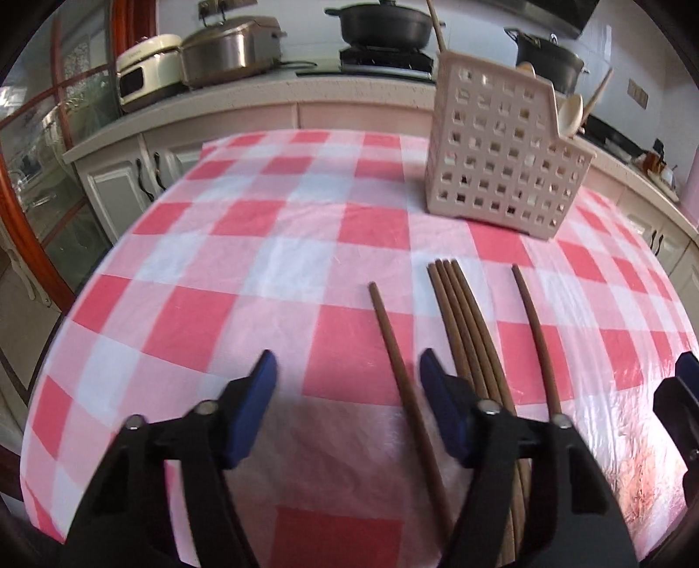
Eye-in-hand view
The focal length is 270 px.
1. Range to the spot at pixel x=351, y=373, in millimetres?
Measured from the camera, the spot at pixel x=351, y=373 is 136 mm away.
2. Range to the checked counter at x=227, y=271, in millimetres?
Measured from the camera, the checked counter at x=227, y=271 is 182 mm away.
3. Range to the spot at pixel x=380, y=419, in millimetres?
Measured from the camera, the spot at pixel x=380, y=419 is 120 mm away.
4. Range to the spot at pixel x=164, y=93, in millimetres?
Measured from the camera, the spot at pixel x=164, y=93 is 517 mm away.
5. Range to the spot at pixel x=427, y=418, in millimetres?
Measured from the camera, the spot at pixel x=427, y=418 is 119 mm away.
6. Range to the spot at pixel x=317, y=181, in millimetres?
Measured from the camera, the spot at pixel x=317, y=181 is 272 mm away.
